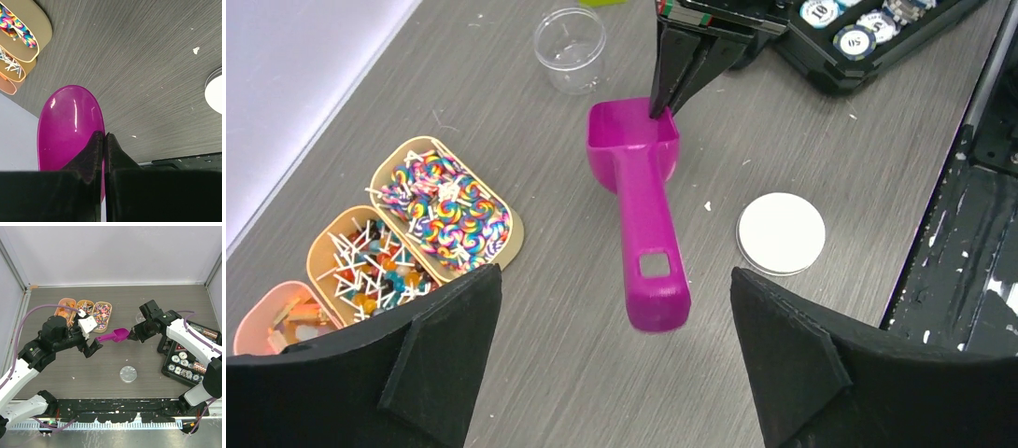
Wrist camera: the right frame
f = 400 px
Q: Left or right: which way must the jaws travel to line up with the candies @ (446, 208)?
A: Left
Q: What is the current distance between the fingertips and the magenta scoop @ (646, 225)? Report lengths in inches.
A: Around 1.1 inches
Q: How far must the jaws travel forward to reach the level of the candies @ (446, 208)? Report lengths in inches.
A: Around 8.6 inches
